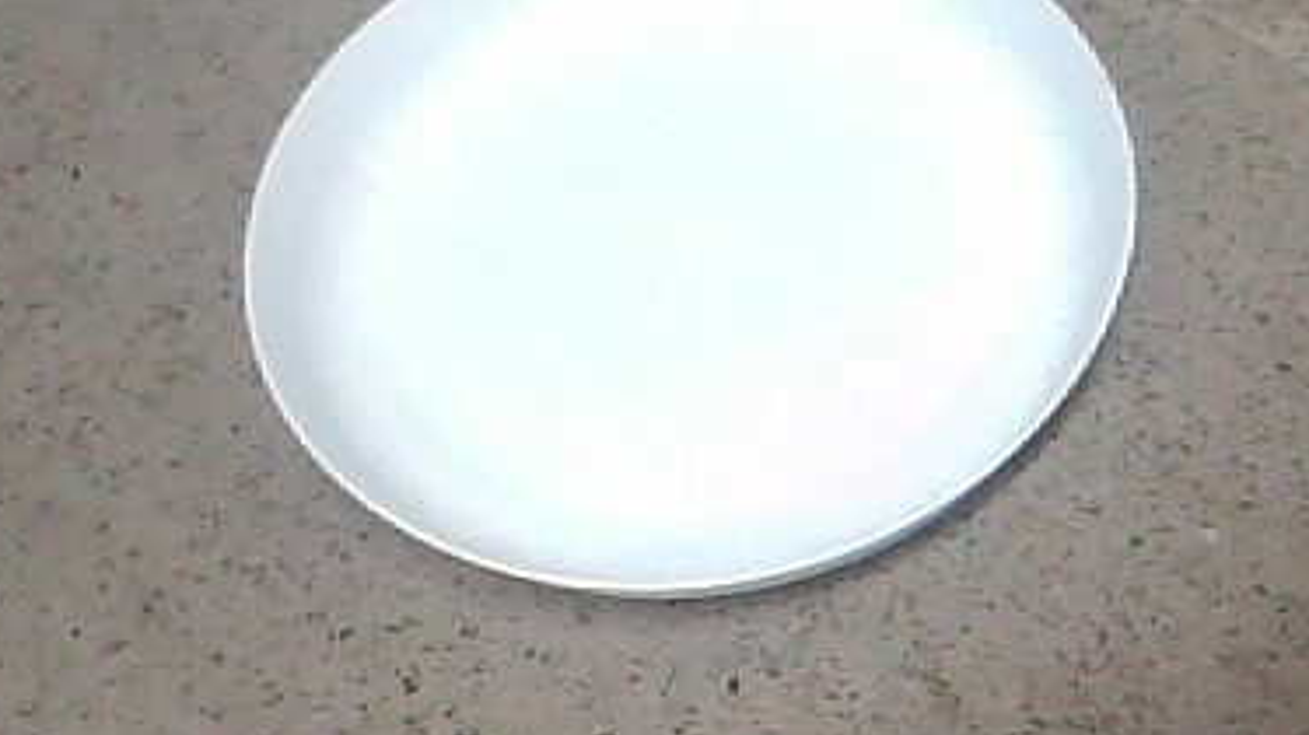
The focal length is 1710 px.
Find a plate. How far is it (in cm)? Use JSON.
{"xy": [694, 236], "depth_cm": 37.3}
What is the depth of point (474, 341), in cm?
36.1
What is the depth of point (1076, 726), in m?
0.315
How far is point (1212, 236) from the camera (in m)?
0.367
